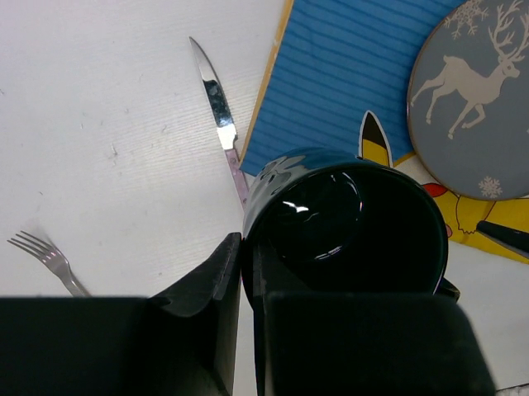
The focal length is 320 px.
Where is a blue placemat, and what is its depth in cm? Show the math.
Position in the image: (348, 54)
Edge pixels: (276, 60), (405, 103)
Apparent size = sqrt((405 - 276)^2 + (103 - 60)^2) = 136 px
Real size: about 14.5 cm
Depth = focal length * real size / apparent size = 320 * 14.5 / 136 = 34.1 cm
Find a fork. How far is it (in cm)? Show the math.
Position in the image: (45, 252)
Edge pixels: (18, 233), (85, 288)
Apparent size = sqrt((85 - 18)^2 + (288 - 233)^2) = 87 px
Real size: about 9.6 cm
Depth = focal length * real size / apparent size = 320 * 9.6 / 87 = 35.3 cm
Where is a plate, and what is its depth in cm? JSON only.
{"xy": [469, 82], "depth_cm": 33.6}
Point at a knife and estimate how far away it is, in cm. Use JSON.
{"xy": [226, 132], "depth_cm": 34.5}
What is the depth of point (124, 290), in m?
0.378
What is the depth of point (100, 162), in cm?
34.8
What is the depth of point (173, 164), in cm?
35.1
